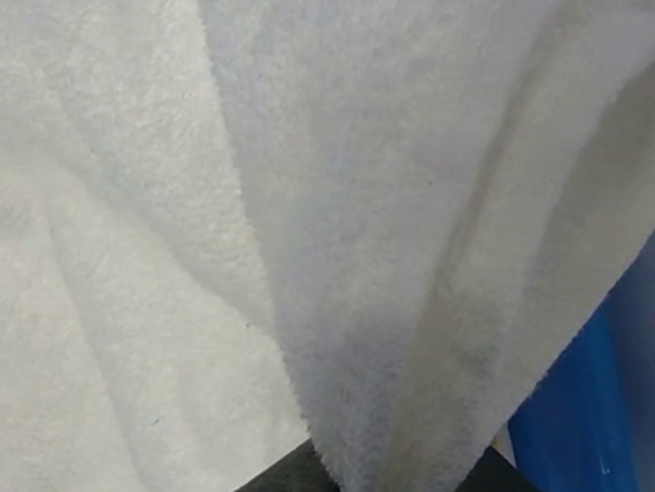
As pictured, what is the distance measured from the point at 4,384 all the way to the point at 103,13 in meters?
0.109

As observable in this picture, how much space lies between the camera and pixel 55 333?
0.667ft

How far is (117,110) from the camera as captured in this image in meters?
0.159

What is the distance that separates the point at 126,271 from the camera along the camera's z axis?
19.0 cm

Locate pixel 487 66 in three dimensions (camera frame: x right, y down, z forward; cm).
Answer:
(2.2, -2.5, 9.7)

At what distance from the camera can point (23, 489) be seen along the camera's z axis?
20.3 cm

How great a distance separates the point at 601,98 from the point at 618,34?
0.011 meters

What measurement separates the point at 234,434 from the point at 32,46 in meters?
0.103

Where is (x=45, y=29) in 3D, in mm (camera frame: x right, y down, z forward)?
(-62, -48, 170)

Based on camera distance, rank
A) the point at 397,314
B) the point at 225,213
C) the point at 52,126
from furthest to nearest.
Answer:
the point at 52,126 > the point at 225,213 > the point at 397,314

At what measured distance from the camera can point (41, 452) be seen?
0.203m

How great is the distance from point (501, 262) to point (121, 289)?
12.5 cm

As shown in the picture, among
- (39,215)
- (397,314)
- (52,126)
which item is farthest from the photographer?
(39,215)

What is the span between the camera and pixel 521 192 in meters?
0.094

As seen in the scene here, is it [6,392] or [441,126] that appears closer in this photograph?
[441,126]

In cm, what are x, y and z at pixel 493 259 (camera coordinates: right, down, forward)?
(2.2, 0.2, 9.2)

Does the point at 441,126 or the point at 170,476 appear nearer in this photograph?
the point at 441,126

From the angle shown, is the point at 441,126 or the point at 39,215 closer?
the point at 441,126

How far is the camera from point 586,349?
235mm

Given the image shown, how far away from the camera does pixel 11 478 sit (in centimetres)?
20.4

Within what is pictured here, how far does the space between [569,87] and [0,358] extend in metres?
0.176

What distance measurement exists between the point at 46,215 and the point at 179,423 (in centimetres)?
6.5

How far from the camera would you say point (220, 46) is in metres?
0.136
